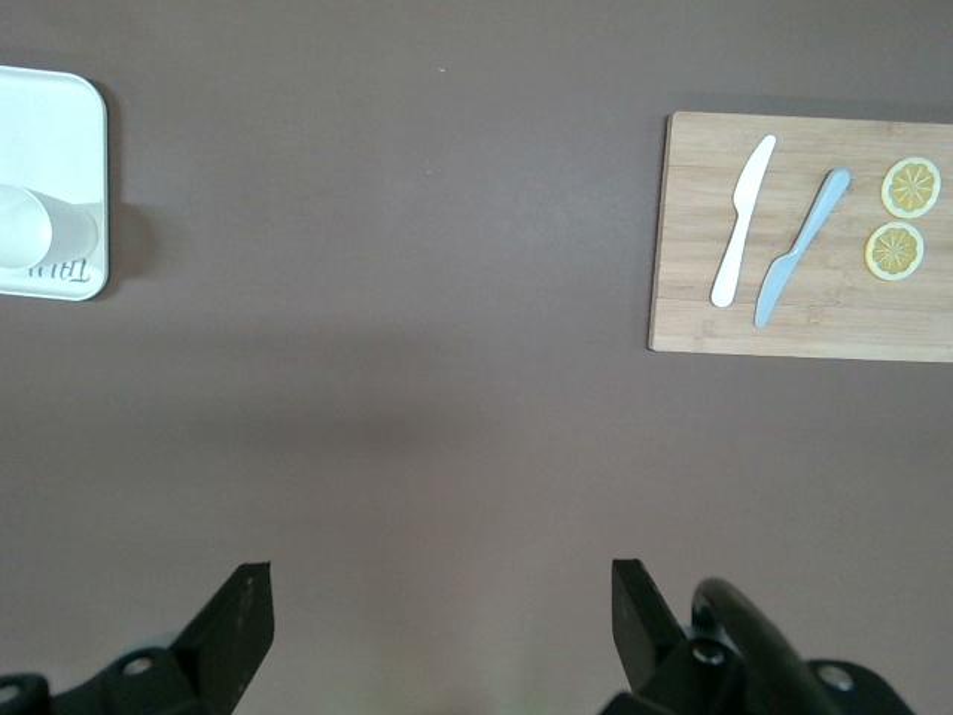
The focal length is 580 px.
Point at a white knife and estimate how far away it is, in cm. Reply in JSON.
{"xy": [749, 185], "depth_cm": 57.9}
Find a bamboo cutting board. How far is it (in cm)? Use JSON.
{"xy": [836, 312], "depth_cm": 60.4}
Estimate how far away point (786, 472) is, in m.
0.64
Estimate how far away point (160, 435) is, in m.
0.63
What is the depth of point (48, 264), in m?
0.59
